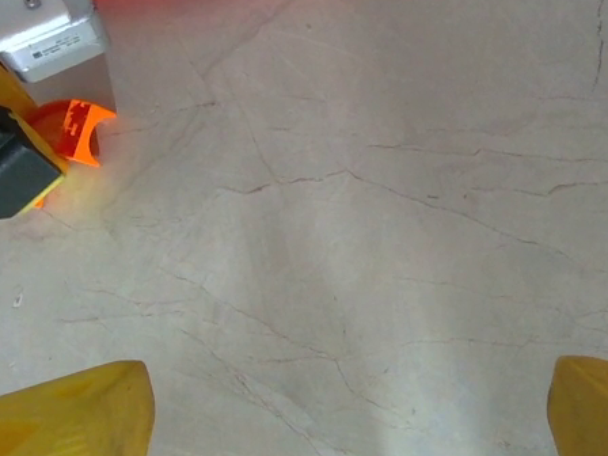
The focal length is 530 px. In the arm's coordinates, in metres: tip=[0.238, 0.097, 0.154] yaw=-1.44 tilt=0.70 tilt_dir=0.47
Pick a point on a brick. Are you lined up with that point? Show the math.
Brick: pixel (72, 129)
Spot straight below the gripper: (440, 330)
Gap right in the picture ≈ -0.186 m
Gap up in the picture ≈ 0.103 m
Picture right, in the arm's axes = (cos(yaw), sin(yaw)) = (cos(-1.44), sin(-1.44)) = (0.130, -0.991)
Picture up, in the arm's axes = (-sin(yaw), cos(yaw)) = (0.991, 0.130)
Move = gap right × picture right + gap up × picture up = -0.186 × (0.130, -0.991) + 0.103 × (0.991, 0.130) = (0.078, 0.198) m
Target = tip + move = (0.238, 0.097) + (0.078, 0.198) = (0.316, 0.295) m
Distance to move = √(0.078² + 0.198²) = 0.213 m
Lined up (within 0.02 m)? 0.213 ≥ 0.02, so no
